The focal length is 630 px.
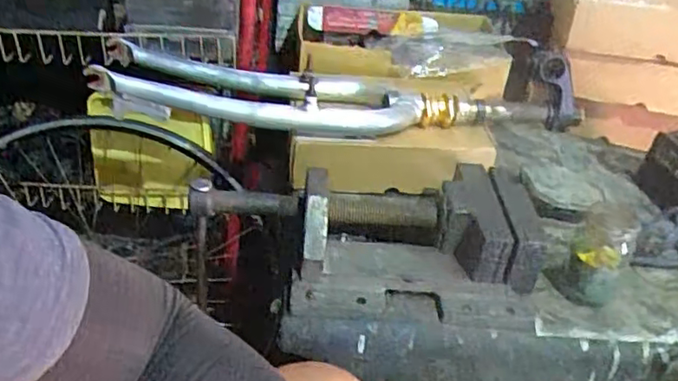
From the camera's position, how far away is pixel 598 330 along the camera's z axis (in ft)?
2.202

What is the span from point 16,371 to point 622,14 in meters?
0.870

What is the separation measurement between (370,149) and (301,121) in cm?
9.6

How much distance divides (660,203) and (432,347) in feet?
1.399

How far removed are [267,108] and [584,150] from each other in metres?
0.537

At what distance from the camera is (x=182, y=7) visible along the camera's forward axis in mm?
932

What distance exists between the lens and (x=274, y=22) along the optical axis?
1.156m

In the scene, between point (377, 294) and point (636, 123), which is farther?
point (636, 123)

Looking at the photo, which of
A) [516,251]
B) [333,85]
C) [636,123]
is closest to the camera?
[516,251]

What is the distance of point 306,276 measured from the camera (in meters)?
0.643

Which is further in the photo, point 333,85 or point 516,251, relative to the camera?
point 333,85

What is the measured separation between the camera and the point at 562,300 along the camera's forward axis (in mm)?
699

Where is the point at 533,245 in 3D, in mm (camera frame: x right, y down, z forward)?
(195, 55, 630)

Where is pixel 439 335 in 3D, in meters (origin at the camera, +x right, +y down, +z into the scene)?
(0.102, 0.149, 0.645)

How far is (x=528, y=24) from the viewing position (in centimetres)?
112.0

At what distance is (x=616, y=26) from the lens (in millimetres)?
897

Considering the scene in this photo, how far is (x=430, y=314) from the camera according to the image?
2.148ft

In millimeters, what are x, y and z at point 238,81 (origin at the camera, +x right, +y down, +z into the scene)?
(-136, -148, 859)

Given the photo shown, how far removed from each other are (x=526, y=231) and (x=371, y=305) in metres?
0.175

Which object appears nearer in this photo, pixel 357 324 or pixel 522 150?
pixel 357 324

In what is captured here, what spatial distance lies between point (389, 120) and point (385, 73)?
0.608 ft

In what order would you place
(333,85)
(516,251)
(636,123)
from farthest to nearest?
(636,123) → (333,85) → (516,251)

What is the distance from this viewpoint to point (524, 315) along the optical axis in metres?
0.659
